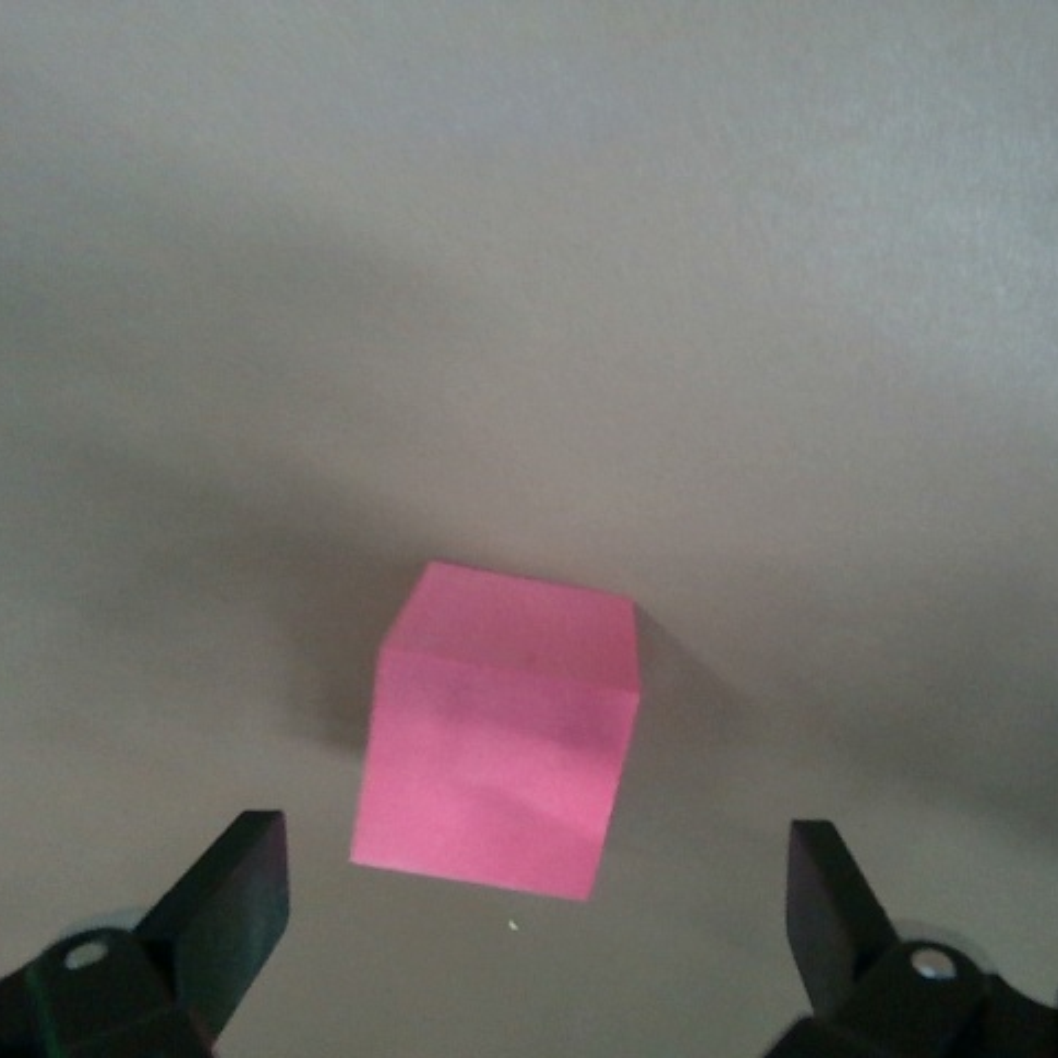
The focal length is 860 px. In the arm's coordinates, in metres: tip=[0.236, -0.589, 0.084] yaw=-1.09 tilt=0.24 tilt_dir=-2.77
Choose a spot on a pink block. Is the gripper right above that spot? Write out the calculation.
Pink block: at (501, 732)
Where the gripper would land: (550, 771)
Gap right in the image ≈ -0.011 m
Gap up in the image ≈ 0.010 m
Image right, in the arm's axes = (cos(yaw), sin(yaw)) = (cos(-1.09), sin(-1.09)) = (0.462, -0.887)
Image up, in the arm's axes = (-sin(yaw), cos(yaw)) = (0.887, 0.462)
Move = gap right · image right + gap up · image up = -0.011 · (0.462, -0.887) + 0.010 · (0.887, 0.462) = (0.004, 0.014) m
Goal = tip + move = (0.236, -0.589) + (0.004, 0.014) = (0.240, -0.575) m
Length of the move = √(0.004² + 0.014²) = 0.015 m
Lined up (within 0.02 m)? 0.015 < 0.02, so yes
